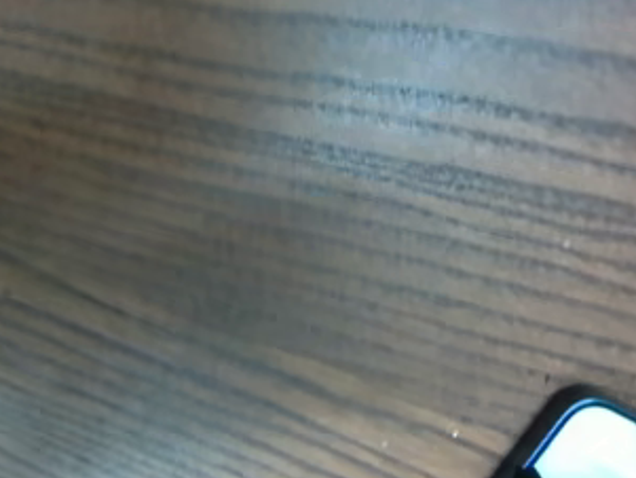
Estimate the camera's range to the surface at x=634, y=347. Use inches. 8
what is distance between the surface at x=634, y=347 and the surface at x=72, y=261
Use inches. 6
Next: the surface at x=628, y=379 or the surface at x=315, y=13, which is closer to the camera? surface at x=315, y=13
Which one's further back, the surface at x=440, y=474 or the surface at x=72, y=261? surface at x=440, y=474
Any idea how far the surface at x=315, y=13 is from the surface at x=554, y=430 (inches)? 5
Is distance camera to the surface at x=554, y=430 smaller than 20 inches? yes
